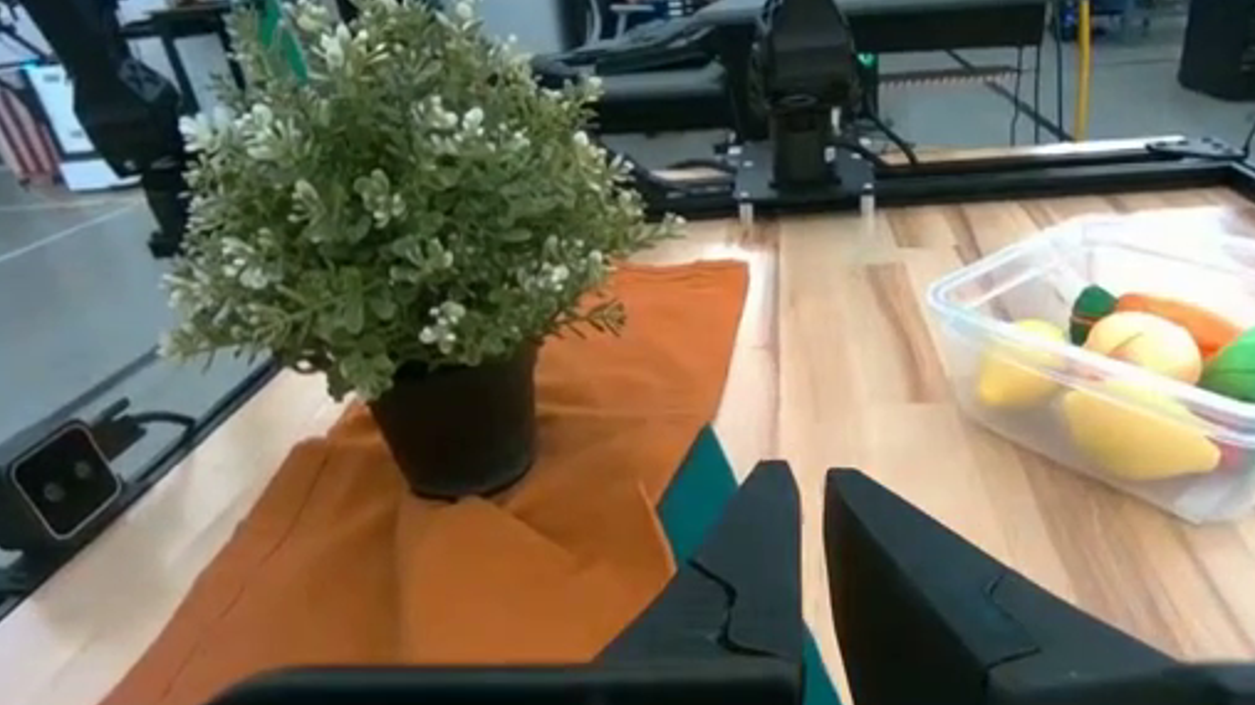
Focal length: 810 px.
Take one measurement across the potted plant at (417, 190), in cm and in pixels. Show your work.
Physical size ≈ 13.9 cm
Edges: (317, 369), (500, 44)
Size in the image = sqrt((500 - 317)^2 + (369 - 44)^2) = 373 px
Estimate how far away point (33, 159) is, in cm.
436.8
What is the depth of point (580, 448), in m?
0.40
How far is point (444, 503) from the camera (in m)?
0.37
